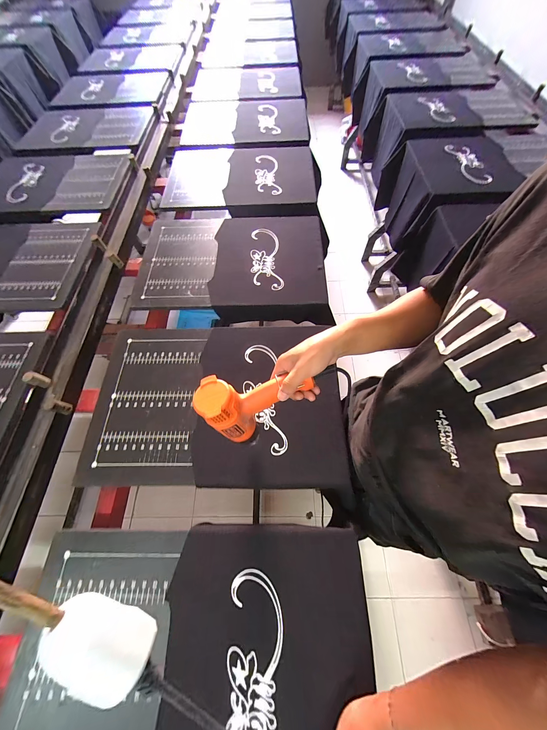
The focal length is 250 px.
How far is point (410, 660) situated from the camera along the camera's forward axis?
0.989 metres

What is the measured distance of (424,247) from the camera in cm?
111.2

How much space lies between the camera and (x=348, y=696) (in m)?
0.389

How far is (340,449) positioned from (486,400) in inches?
14.51

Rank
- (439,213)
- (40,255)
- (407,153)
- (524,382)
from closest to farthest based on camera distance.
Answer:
(524,382) < (40,255) < (439,213) < (407,153)

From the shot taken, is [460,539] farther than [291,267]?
No

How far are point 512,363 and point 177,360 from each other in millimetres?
649

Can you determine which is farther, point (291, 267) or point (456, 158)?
point (456, 158)

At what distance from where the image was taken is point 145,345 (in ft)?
2.260

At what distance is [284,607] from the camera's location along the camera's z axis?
44.7 centimetres

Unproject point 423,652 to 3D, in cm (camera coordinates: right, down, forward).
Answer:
(60.7, 116.0, 99.7)

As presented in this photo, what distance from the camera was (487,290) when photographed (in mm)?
231

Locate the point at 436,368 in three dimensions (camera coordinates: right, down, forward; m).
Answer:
(0.180, 0.004, 0.272)

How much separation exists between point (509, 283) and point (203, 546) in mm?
608

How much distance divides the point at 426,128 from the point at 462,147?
23.1 cm

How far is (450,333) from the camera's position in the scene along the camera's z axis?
0.863ft

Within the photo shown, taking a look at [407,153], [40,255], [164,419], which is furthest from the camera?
[407,153]

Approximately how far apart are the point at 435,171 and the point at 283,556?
1.820 metres

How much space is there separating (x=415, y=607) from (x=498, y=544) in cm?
135.7

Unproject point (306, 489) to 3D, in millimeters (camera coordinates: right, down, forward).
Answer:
(73, 273, 540)

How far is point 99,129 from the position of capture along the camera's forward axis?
135.4cm

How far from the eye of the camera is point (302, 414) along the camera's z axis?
58.8 cm
